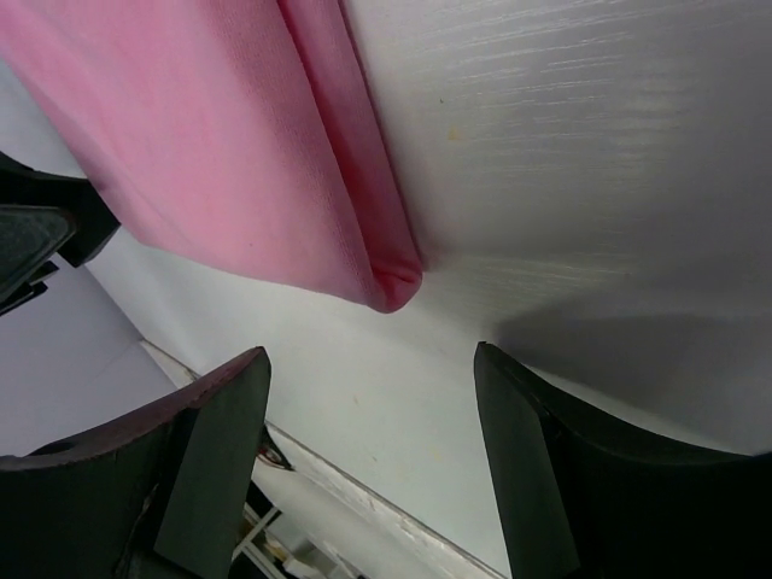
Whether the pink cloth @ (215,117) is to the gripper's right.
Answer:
no
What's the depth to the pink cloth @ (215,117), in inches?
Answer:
5.4 in
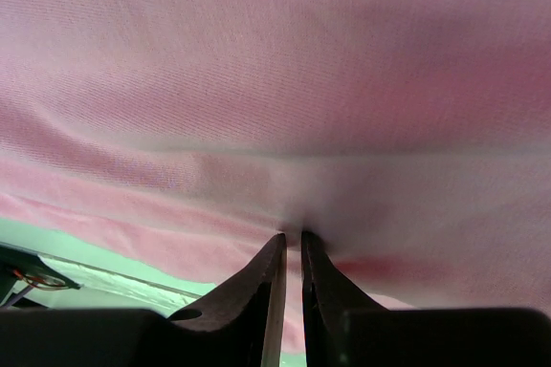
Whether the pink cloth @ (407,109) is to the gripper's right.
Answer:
yes
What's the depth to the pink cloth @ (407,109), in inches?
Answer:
3.2 in
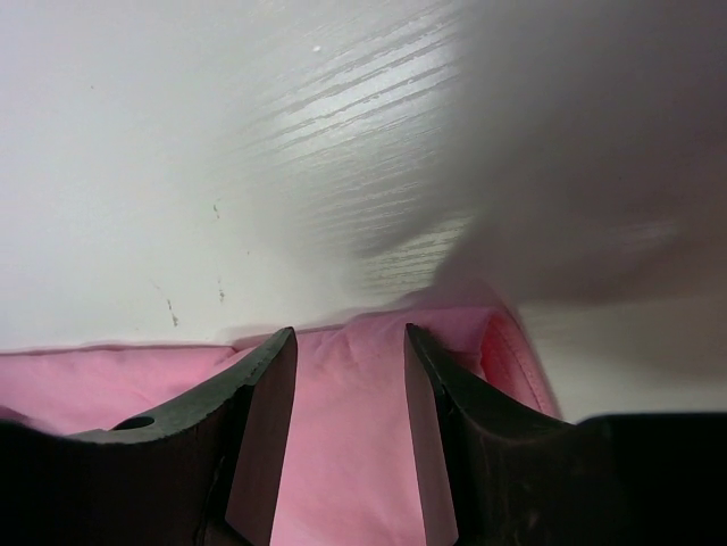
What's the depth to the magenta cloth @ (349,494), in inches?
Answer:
8.9 in
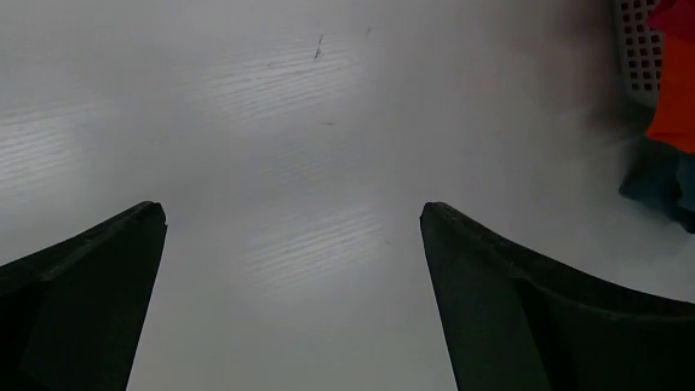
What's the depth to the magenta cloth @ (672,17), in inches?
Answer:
11.5 in
